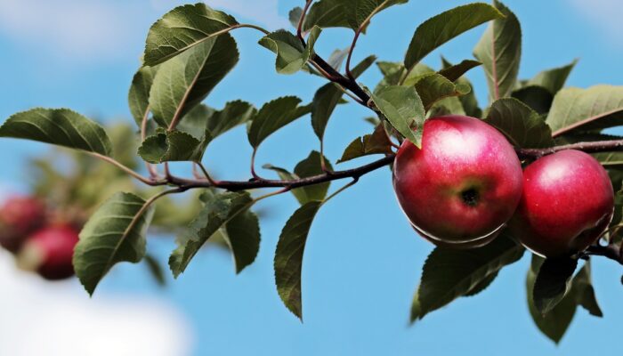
(1) How wide do my fingers need to spread to hold the pale green leaf underside near <111, 238>? Answer in cm. No need to be exact. Reply in plain English.
Solution: A grasp on the pale green leaf underside near <111, 238> requires a jaw opening of about 4 centimeters.
(2) Is the glossy red fruit near <457, 181> more than 20 centimeters wide, edge to edge?
Solution: no
(3) What's the depth to the glossy red fruit near <457, 181>? Answer in cm. No need to be exact. Reply in plain English.
Solution: Along the camera's viewing axis, the glossy red fruit near <457, 181> is 58 centimeters out.
